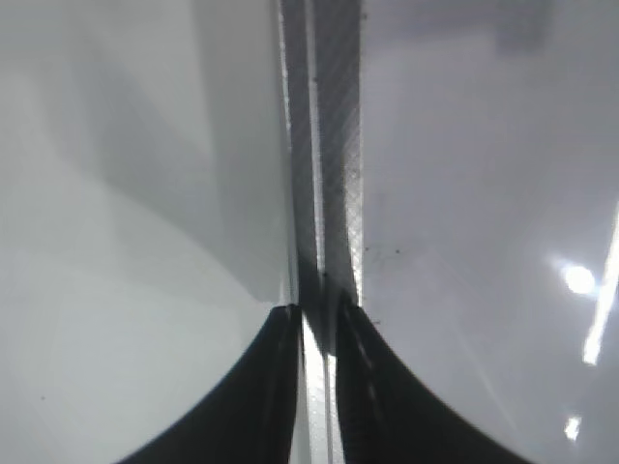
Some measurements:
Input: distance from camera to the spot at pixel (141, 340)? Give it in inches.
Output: 5.8 in.
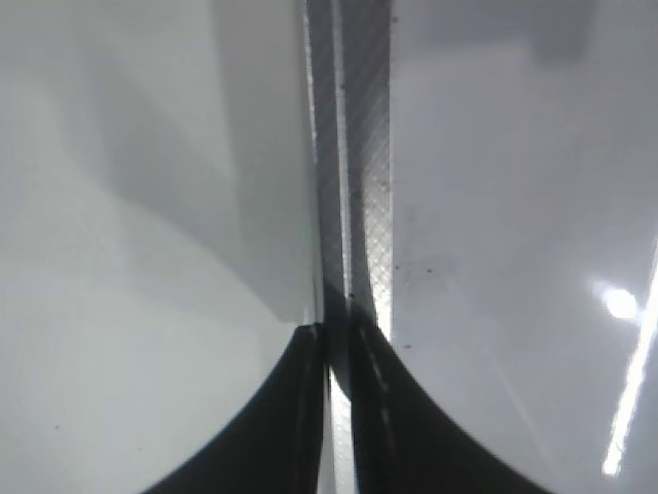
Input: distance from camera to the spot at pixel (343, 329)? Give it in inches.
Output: 5.0 in.
